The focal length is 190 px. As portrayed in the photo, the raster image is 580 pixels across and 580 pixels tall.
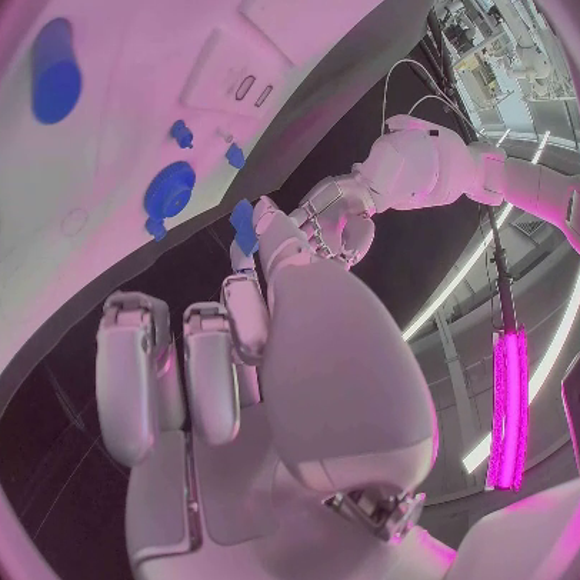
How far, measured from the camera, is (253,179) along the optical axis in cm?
40.4

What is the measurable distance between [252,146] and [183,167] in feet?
0.461

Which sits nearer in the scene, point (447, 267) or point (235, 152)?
point (235, 152)

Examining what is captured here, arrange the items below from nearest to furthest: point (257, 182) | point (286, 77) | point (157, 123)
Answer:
point (157, 123)
point (286, 77)
point (257, 182)

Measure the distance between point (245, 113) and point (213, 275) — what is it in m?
0.733

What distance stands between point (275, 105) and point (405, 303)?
1185 millimetres

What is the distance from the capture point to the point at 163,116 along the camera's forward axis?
10.3 centimetres

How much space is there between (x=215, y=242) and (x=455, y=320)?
131.68 inches

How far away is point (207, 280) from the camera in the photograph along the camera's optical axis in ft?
2.677

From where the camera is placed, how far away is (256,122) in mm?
217

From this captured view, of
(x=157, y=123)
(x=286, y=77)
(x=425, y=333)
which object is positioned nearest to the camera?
(x=157, y=123)

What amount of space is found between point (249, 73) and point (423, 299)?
1.338m

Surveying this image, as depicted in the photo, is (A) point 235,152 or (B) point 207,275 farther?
(B) point 207,275

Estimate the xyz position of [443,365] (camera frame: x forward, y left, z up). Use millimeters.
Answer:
(2149, -2176, -867)

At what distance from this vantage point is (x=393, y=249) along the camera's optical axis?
0.973 m

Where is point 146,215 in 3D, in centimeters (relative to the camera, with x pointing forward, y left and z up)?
(17.6, 16.2, 6.7)

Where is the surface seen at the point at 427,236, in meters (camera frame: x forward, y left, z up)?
(0.955, -0.818, 0.252)

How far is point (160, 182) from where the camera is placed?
14.9cm

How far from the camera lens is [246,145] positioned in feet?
0.815

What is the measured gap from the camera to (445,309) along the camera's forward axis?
2.418 metres

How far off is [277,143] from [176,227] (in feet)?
0.751

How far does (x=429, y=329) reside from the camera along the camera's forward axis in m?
2.578
